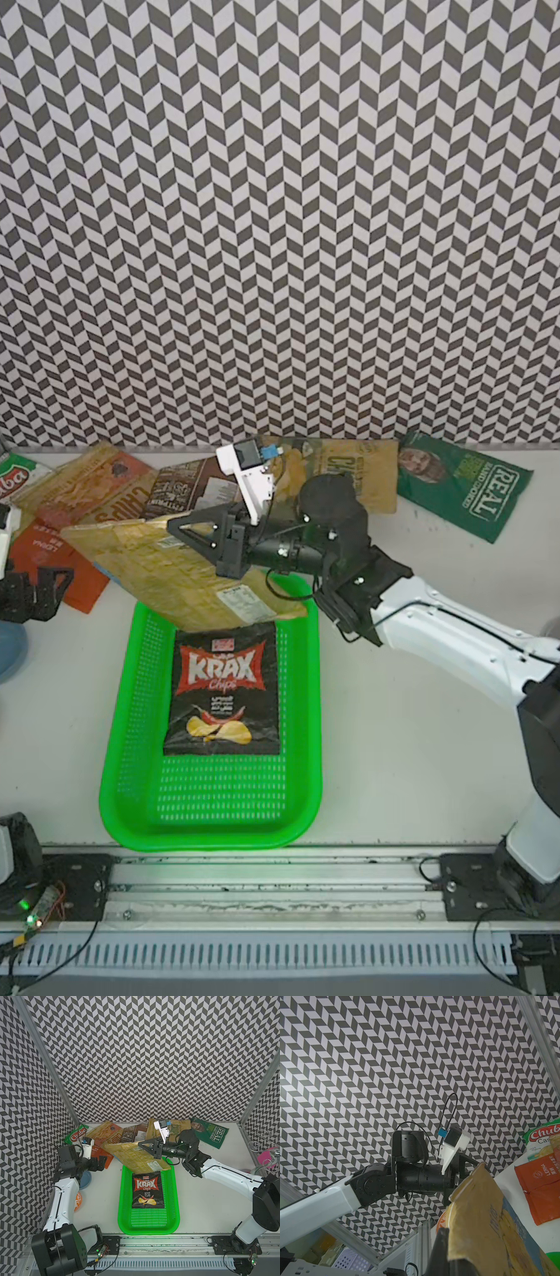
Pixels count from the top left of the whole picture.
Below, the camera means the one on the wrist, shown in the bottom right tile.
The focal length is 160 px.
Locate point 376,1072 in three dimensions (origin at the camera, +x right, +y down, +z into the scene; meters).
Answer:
(-0.130, -0.185, 0.521)

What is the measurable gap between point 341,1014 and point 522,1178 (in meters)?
0.696

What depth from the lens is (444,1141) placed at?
0.967 feet

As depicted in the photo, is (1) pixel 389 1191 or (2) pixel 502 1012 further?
(2) pixel 502 1012

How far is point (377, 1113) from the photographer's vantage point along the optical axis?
0.557 m

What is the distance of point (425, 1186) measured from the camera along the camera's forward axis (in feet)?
1.034

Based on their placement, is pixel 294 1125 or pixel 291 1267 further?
pixel 294 1125

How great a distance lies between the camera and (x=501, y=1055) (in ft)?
1.659

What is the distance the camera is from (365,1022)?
48.6 cm

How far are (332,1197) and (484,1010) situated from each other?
2.001 feet

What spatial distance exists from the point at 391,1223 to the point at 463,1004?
780 millimetres

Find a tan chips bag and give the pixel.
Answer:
(478,1225)

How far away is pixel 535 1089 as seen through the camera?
537 millimetres

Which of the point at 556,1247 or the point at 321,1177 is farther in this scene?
the point at 321,1177

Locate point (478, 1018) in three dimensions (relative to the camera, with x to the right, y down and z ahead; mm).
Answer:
(184, -338, 475)

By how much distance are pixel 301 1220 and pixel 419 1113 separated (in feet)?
1.294

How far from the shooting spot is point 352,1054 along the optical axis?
20.03 inches

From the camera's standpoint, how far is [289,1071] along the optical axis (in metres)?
0.529
